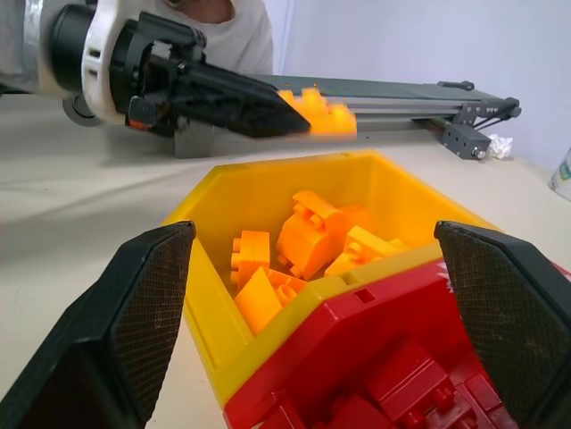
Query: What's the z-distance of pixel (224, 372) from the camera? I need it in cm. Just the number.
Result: 14.3
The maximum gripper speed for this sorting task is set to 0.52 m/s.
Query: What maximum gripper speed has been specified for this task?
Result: The specified maximum gripper speed is 0.52 m/s.
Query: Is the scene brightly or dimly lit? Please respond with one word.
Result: Brightly.
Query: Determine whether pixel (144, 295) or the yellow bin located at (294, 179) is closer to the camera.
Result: pixel (144, 295)
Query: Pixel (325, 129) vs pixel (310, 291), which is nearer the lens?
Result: pixel (310, 291)
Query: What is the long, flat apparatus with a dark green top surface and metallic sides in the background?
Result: It appears to be a conveyor belt.
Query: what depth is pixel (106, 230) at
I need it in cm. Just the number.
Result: 26.6
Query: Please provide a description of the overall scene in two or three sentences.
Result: Two open bins, one yellow and one red, stand side by side on a pale tabletop, each holding blocks of a similar colour to itself. A robotic arm with a black gripper extends from the upper left and holds an orange-yellow piece above the yellow bin. A conveyor-like apparatus and a person in a white shirt are visible in the background.
